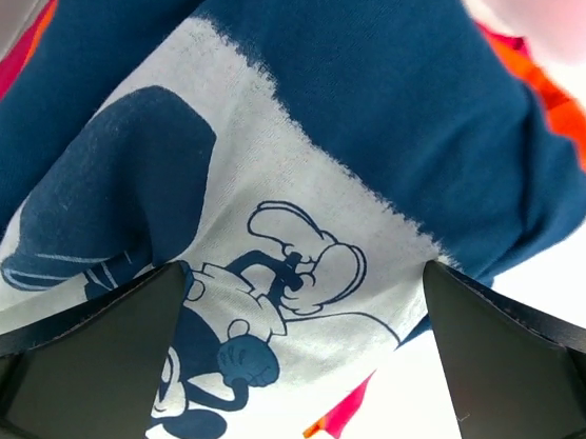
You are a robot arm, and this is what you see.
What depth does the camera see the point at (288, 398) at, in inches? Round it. Roughly 6 inches from the viewpoint.
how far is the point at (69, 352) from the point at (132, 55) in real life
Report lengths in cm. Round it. Around 9 centimeters, point to point.
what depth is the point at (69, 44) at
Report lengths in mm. 123 millimeters or so.
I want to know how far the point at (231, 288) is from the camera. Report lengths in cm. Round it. It's 14 centimeters away.
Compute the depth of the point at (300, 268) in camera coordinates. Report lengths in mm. Somewhere near 137 millimeters.
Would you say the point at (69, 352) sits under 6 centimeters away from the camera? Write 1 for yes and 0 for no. 0
